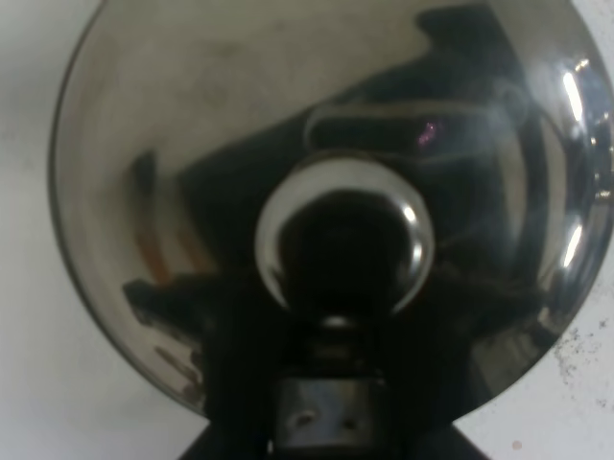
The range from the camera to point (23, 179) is 18.8cm.
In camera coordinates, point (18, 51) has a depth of 18.0cm.
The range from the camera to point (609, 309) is 18.6cm.
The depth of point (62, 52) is 17.8cm.
